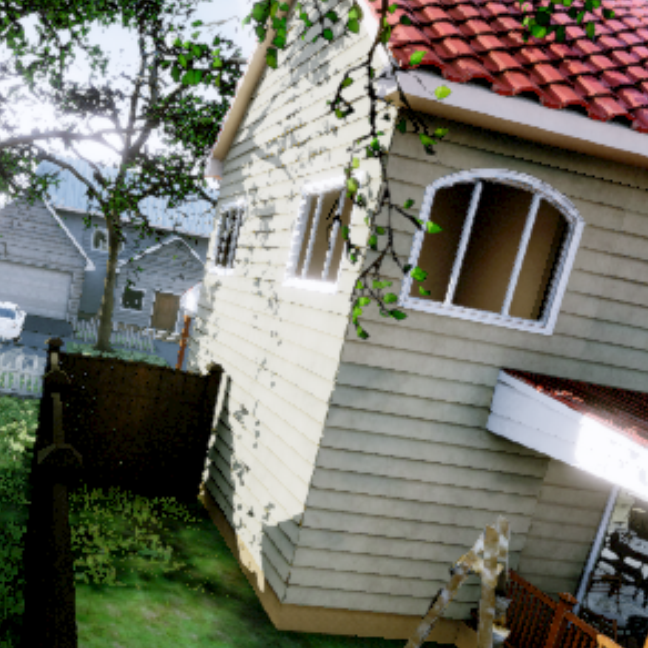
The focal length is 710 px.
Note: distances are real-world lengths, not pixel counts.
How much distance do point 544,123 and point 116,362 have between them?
278 inches

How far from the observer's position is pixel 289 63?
12.3 m

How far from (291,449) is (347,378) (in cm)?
137

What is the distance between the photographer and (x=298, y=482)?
339 inches

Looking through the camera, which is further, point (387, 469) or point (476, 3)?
point (476, 3)

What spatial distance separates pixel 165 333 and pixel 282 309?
31.0 meters

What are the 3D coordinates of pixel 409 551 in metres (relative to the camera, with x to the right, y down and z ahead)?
(1.01, 2.84, 8.85)

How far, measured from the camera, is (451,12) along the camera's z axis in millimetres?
9457

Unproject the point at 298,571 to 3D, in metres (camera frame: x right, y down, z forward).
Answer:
(-0.32, 3.00, 8.34)

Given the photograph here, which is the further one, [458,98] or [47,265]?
[47,265]

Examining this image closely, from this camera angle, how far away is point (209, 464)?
12422 millimetres

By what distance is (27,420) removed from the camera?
50.4 ft

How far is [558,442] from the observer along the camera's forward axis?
7896 millimetres

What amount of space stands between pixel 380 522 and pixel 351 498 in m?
0.52

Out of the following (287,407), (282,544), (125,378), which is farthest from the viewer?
(125,378)

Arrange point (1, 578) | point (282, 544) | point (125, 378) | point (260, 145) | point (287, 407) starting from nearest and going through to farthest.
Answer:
point (1, 578) < point (282, 544) < point (287, 407) < point (125, 378) < point (260, 145)

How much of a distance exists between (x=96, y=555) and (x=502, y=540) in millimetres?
5234

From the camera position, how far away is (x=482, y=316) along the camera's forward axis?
28.9 feet

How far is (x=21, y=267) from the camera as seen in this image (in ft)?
109

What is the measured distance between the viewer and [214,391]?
12.2 m

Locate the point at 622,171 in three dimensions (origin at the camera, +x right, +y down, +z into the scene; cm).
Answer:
(321, -160, 923)

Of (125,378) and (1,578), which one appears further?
(125,378)

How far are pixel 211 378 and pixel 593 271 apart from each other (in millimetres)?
5945
